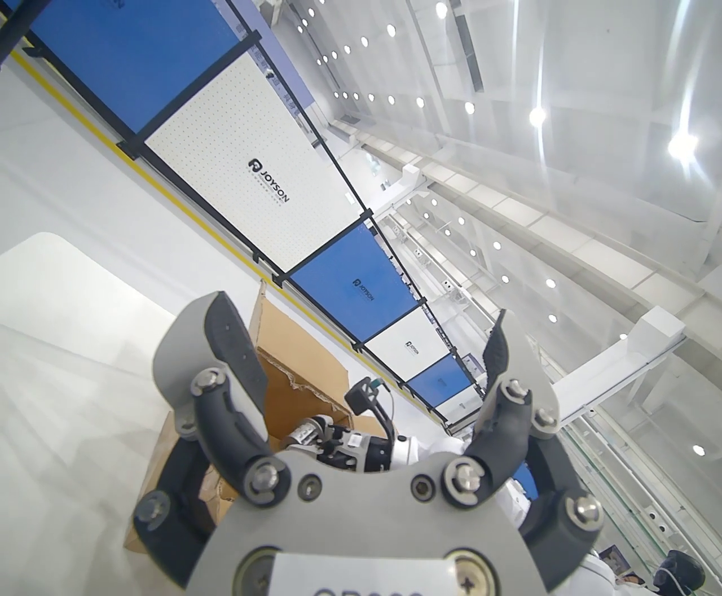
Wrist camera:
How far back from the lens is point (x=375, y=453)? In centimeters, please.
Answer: 40.2 cm
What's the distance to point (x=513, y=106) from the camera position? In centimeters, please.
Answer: 664.9 cm
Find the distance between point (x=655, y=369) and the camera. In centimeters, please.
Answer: 661.6 cm
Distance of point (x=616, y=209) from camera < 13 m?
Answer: yes
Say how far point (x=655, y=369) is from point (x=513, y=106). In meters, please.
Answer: 7.919 m
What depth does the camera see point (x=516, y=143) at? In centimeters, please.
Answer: 731.7 cm
